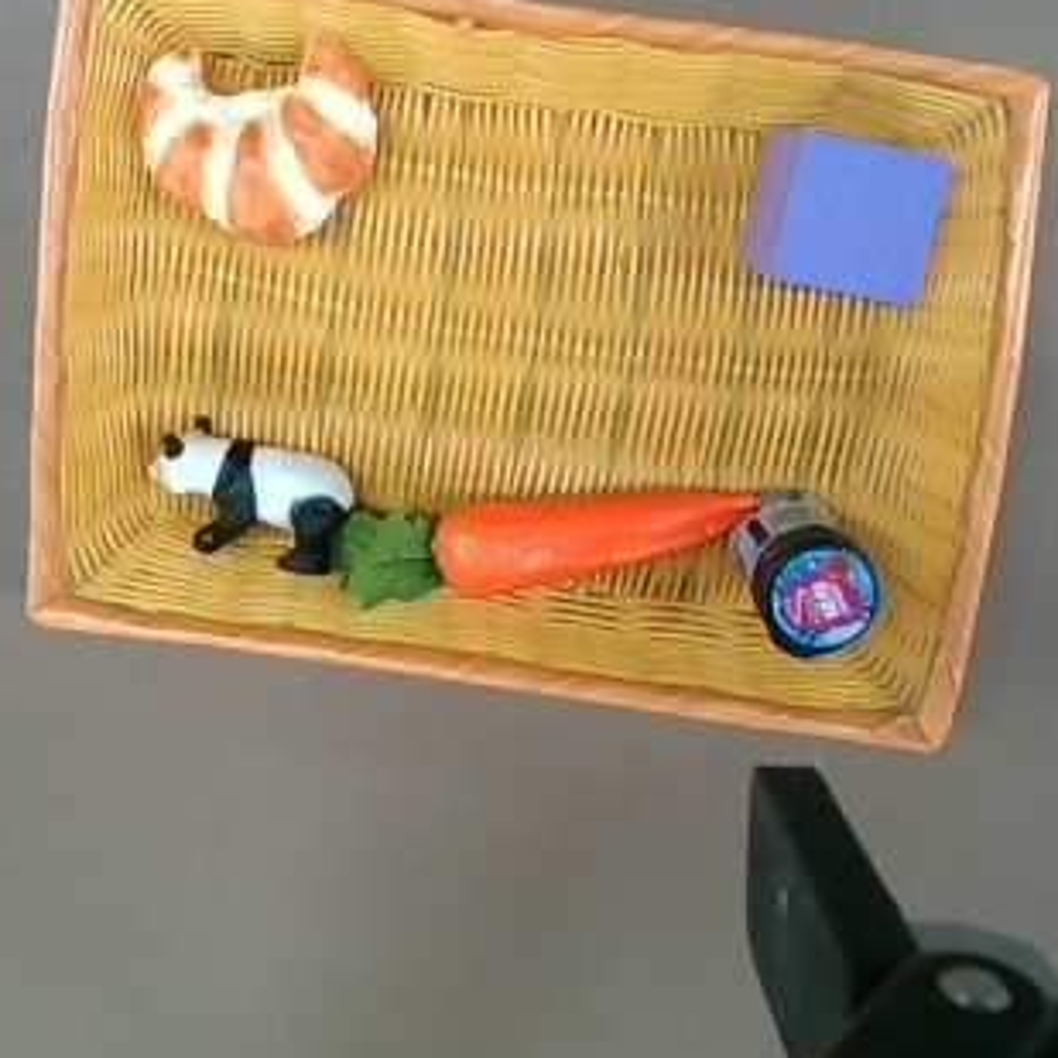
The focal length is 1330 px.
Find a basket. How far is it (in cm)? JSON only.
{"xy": [525, 313], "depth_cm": 59.4}
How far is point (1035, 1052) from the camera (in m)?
0.097
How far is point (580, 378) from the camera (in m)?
0.597
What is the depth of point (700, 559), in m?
0.602
